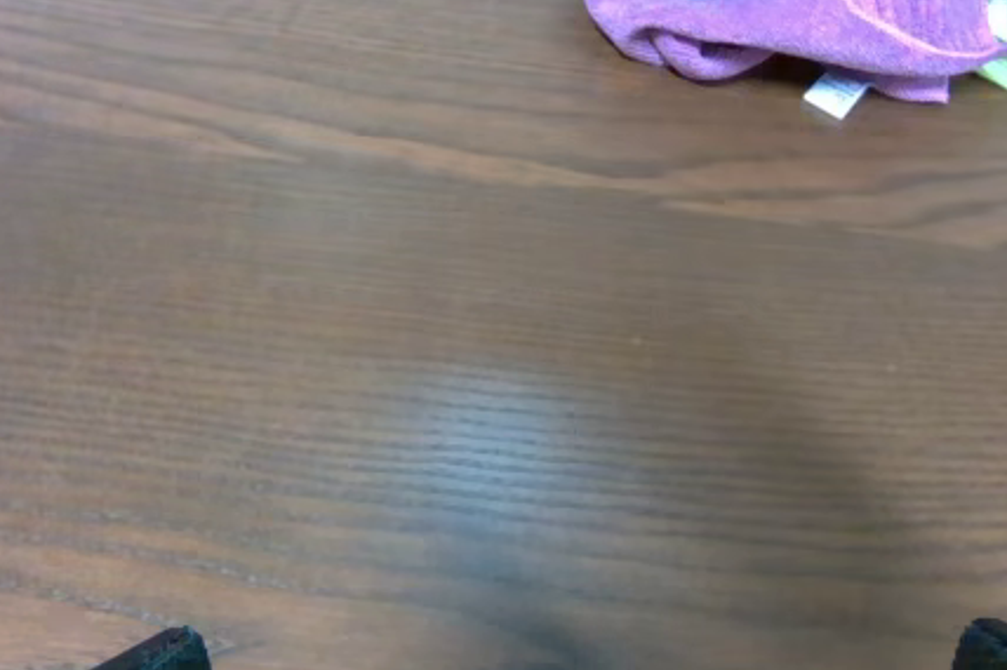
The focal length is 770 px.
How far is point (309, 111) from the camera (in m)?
0.30
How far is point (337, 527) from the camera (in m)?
0.21
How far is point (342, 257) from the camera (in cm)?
26.4
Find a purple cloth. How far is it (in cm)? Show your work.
Pixel: (907, 34)
Edge pixels: (615, 43), (1001, 43)
Size in the image = 1001 - 615 = 386 px
True size ~ 17.9 cm
Distance from the camera = focal length * true size / size in the image = 770 * 17.9 / 386 = 35.7 cm
